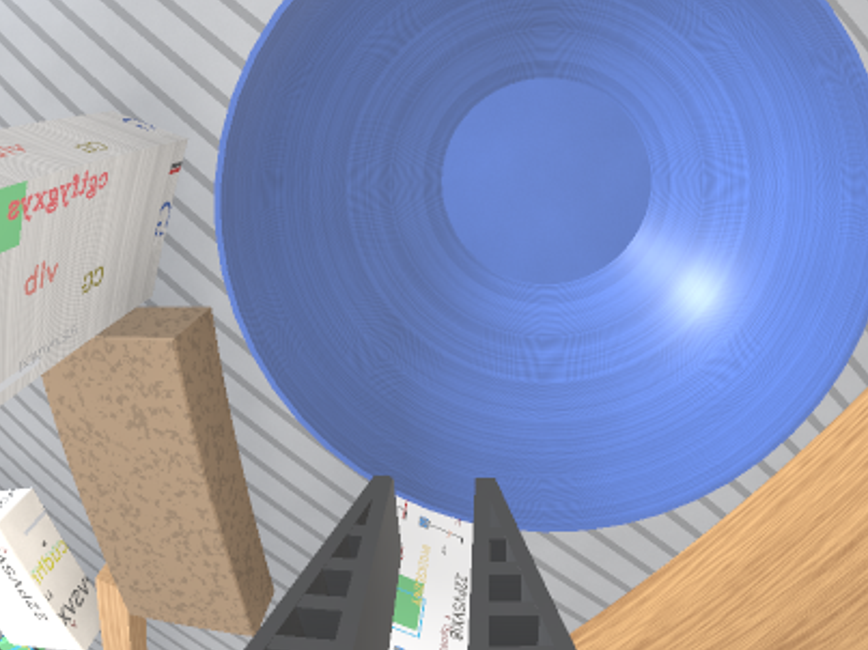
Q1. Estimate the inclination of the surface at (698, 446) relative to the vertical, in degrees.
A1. 7°.

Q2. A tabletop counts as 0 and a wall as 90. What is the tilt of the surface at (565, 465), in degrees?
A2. 75°.

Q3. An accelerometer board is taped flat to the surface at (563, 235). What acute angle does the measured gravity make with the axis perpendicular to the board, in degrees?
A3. 0°.

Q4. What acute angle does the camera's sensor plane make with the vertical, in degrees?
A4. 68°.

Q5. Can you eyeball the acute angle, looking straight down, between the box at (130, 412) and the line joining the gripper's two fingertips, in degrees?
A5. 90°.

